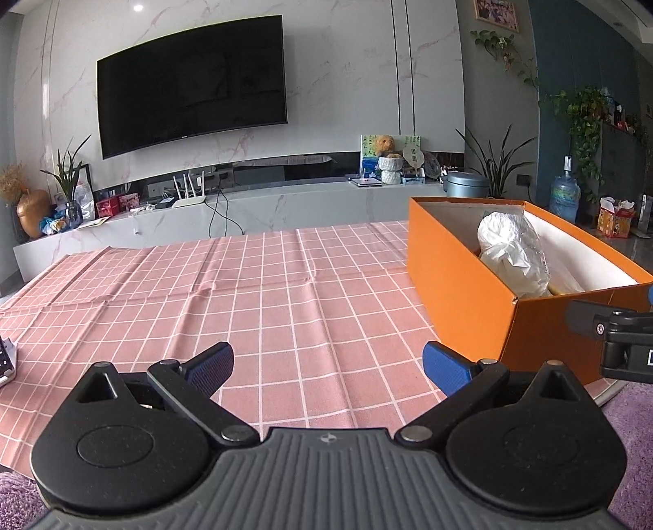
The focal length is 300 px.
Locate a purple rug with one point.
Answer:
(637, 428)

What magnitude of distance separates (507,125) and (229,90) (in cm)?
195.5

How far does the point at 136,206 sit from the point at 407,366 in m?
2.02

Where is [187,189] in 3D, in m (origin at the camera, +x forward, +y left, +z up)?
(1.678, 0.862, 0.509)

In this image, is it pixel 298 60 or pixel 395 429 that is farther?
pixel 298 60

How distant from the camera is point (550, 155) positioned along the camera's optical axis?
1.93m

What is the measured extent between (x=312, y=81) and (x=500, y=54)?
147.2cm

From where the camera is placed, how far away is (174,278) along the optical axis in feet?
1.63

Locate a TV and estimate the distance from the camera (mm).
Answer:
(192, 82), 1371 mm

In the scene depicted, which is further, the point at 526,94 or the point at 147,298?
the point at 526,94

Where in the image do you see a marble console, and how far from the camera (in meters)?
[253, 204], 1.594 meters

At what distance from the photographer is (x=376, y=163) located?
5.958 feet

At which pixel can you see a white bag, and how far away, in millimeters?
(510, 249), 248 millimeters

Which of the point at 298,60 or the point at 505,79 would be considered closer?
the point at 298,60

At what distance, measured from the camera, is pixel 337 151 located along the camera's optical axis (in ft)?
5.83

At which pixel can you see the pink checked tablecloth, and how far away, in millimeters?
(265,302), 411 millimeters

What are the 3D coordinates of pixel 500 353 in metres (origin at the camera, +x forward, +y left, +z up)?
(0.185, -0.121, -0.057)

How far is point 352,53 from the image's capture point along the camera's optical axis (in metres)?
1.52

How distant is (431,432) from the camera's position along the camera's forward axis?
6.1 centimetres

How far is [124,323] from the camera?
1.202ft

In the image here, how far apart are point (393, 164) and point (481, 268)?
1.63 meters

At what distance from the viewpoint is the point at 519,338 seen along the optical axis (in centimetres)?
17.8
